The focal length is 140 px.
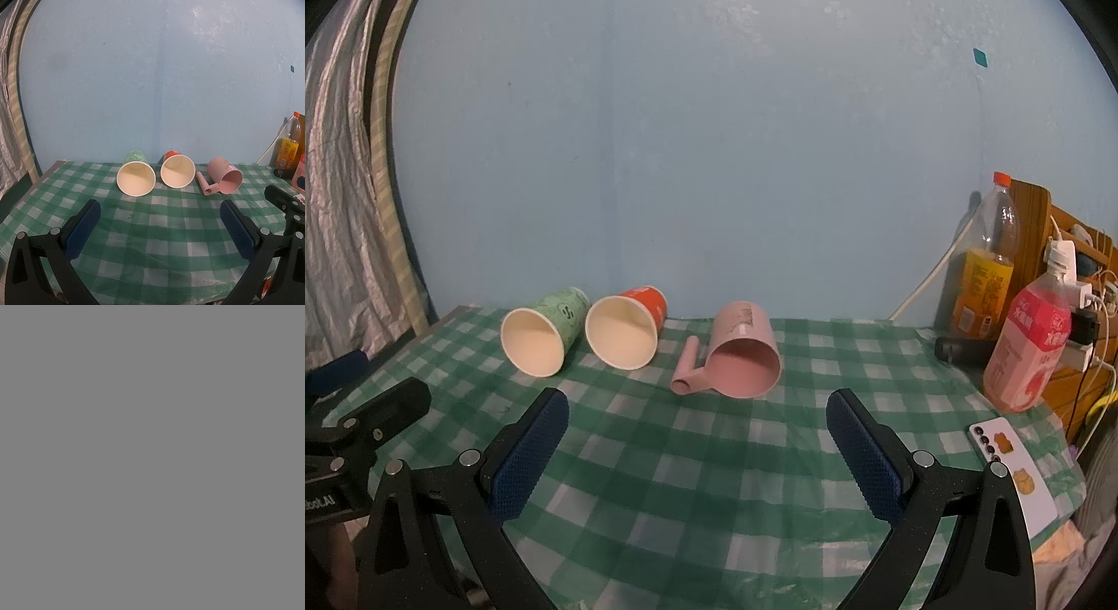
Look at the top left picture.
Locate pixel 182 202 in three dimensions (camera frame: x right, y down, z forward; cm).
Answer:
(6.8, 11.4, 31.1)

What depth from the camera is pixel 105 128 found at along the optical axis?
0.431 meters

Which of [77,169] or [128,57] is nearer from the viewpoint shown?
[128,57]

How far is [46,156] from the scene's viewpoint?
46.2cm

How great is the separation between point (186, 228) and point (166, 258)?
0.251 feet

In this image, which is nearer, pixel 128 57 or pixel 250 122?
pixel 128 57

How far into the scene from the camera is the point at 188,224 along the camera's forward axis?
25.0cm

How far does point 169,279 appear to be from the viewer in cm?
14.5

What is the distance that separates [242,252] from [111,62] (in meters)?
0.471

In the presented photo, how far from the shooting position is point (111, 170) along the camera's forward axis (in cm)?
42.5

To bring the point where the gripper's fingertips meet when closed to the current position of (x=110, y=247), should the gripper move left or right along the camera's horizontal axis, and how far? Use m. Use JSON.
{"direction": "left", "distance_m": 0.077}

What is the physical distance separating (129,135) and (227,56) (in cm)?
41.1

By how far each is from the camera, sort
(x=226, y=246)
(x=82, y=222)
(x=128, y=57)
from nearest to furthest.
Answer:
(x=82, y=222)
(x=226, y=246)
(x=128, y=57)

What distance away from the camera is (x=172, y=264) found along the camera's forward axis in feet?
0.560

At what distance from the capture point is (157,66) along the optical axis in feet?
1.184

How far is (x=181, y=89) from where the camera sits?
389 millimetres

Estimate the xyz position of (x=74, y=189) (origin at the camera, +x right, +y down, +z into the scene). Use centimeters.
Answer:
(-20.1, 9.2, 32.4)

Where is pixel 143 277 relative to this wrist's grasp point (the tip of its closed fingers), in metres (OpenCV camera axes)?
(-0.022, 0.138, 0.020)

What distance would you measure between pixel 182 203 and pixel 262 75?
511 millimetres

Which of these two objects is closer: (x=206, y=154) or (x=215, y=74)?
(x=215, y=74)

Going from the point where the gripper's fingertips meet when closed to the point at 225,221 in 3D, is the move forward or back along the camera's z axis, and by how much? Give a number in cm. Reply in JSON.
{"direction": "back", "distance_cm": 4.1}

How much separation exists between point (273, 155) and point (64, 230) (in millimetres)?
716

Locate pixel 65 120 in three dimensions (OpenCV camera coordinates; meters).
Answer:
(-0.292, -0.109, 0.414)

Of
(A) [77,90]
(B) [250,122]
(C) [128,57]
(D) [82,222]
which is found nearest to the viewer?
(D) [82,222]

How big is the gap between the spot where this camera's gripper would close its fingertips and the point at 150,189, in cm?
19.9

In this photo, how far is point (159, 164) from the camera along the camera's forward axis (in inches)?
18.69

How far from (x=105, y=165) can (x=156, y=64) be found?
34.5cm
